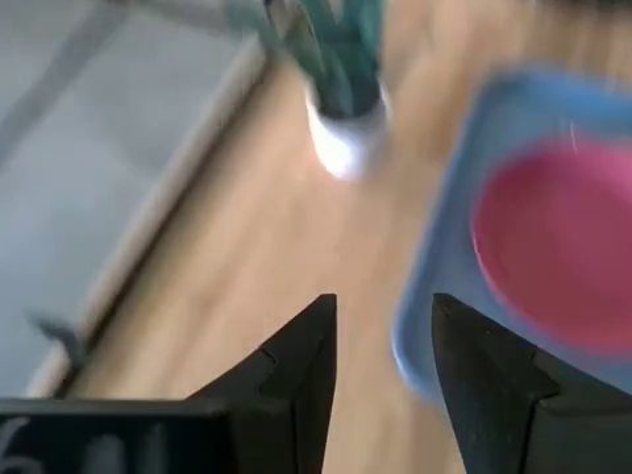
Need depth of the surface at x=586, y=320 from the camera. Answer: 43.6 cm
Tell me the distance from the viewpoint to the surface at x=622, y=196. Answer: 48.3 cm
Please compute the straight-line distance between the surface at x=591, y=141 and the surface at x=622, y=196. Answer: 8.8 cm
